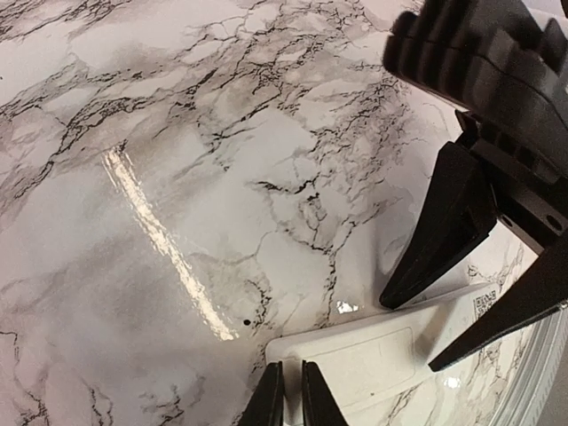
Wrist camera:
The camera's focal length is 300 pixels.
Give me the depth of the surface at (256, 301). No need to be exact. About 11 cm.
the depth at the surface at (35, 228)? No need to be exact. About 8 cm.
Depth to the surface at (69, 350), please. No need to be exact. About 8 cm.
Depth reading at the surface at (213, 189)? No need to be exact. About 12 cm.
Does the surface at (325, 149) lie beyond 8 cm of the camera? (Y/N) Y.
